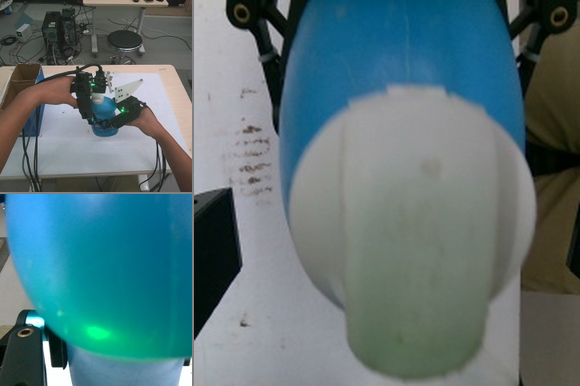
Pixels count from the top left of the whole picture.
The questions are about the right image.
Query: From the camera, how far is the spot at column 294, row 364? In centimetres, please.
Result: Roughly 32.5 cm from the viewpoint.
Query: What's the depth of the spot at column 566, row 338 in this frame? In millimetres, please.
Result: Roughly 979 mm.
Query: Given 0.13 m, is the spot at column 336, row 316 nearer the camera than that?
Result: No.
